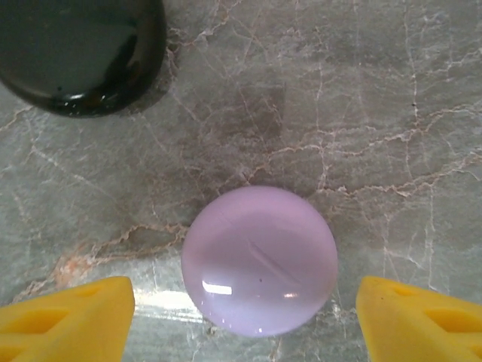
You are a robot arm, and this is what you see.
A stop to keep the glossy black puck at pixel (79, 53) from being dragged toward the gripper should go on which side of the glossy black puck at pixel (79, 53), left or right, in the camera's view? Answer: Right
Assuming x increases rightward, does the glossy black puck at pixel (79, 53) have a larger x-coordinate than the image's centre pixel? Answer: No
